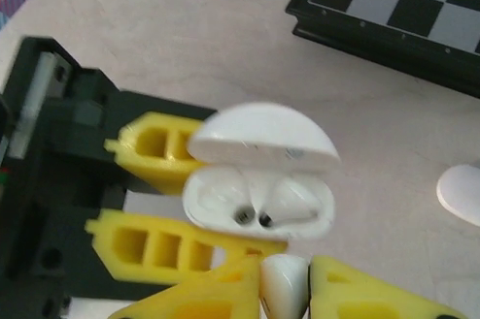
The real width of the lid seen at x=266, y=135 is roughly 0.02 m.
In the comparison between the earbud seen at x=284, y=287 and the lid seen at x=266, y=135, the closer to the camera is the earbud.
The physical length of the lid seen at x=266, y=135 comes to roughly 0.04 m.
